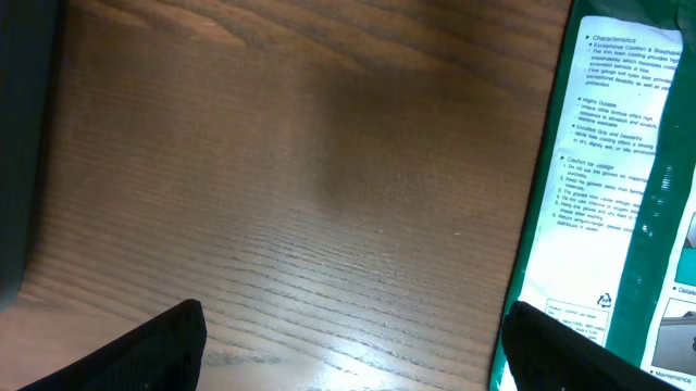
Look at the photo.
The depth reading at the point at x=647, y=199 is 7 inches.
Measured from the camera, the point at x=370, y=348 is 8 inches away.
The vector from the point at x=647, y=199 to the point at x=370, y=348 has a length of 7 inches.
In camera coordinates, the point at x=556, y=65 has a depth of 8 inches.
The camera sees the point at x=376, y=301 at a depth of 8 inches.
